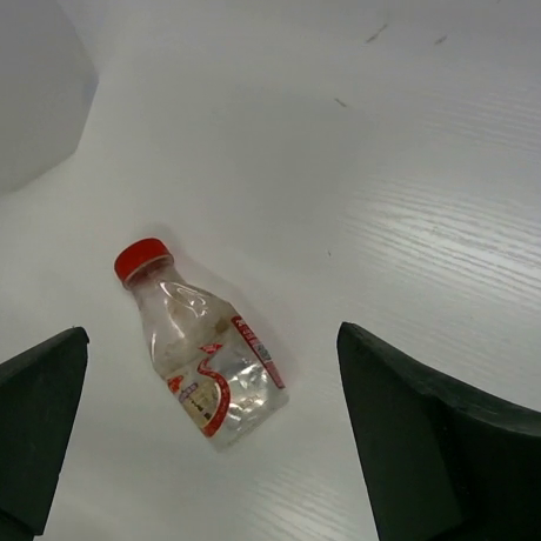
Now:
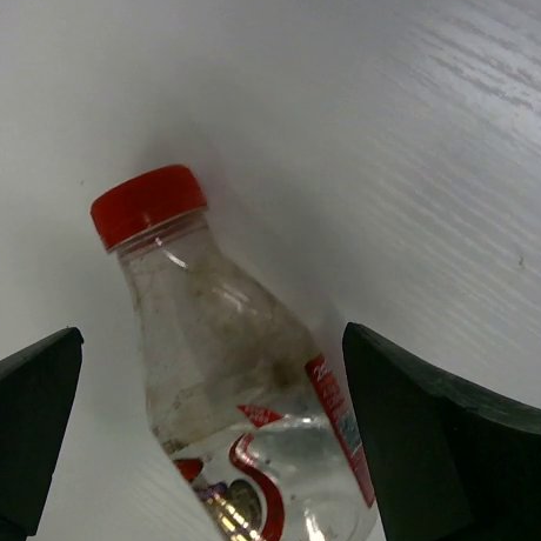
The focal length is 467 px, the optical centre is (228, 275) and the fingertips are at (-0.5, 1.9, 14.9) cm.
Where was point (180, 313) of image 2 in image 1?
[163, 309]
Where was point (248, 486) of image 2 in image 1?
[209, 380]
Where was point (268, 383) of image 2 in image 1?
[213, 333]
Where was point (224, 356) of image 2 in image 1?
[188, 325]
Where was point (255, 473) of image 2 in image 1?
[212, 374]
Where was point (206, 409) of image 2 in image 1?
[182, 352]
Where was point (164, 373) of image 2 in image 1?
[157, 338]
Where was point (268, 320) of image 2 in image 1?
[210, 304]
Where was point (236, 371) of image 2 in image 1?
[196, 330]
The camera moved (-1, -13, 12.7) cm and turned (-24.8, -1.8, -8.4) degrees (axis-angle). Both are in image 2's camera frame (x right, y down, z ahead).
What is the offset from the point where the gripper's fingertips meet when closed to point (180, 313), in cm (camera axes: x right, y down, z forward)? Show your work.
Same point in image 1: (163, 309)
Lens distortion: small
Corrected for the turn = (163, 309) rotated by (24.8, 1.8, 8.4) degrees = (185, 90)
Shift in y = 90 - 313 = -223 px
Pixels from centre = 90 - 275 = -185 px
Depth = (focal length * move down - pixels from centre * move ahead) / shift = (467 * (-13) - (-185) * 12.7) / (-223) = (-6071 - (-2349.5)) / (-223) = -3721.5 / (-223) = 16.7 cm
Right of the camera = (x - centre x) * depth / focal length = (180 - 228) * 16.7 / 467 = -1.7 cm
Down from the camera = (y - centre y) * depth / focal length = (313 - 275) * 16.7 / 467 = 1.4 cm
Offset = (right, down, depth) - fingertips = (-1.7, 1.4, 16.7) - (-0.5, 1.9, 14.9) = (-1.2, -0.5, 1.8) cm
Between the fingers? no
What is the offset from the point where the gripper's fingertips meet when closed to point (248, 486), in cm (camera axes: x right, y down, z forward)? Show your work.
Same point in image 1: (209, 380)
Lens distortion: small
Corrected for the turn = (209, 380) rotated by (24.8, 1.8, 8.4) degrees = (224, 173)
Shift in y = 173 - 486 = -313 px
Pixels from centre = 173 - 275 = -102 px
Depth = (focal length * move down - pixels from centre * move ahead) / shift = (467 * (-13) - (-102) * 12.7) / (-313) = (-6071 - (-1295.4)) / (-313) = -4775.6 / (-313) = 15.3 cm
Right of the camera = (x - centre x) * depth / focal length = (248 - 228) * 15.3 / 467 = 0.7 cm
Down from the camera = (y - centre y) * depth / focal length = (486 - 275) * 15.3 / 467 = 6.9 cm
Offset = (right, down, depth) - fingertips = (0.7, 6.9, 15.3) - (-0.5, 1.9, 14.9) = (1.2, 5.0, 0.4) cm
Between the fingers? no
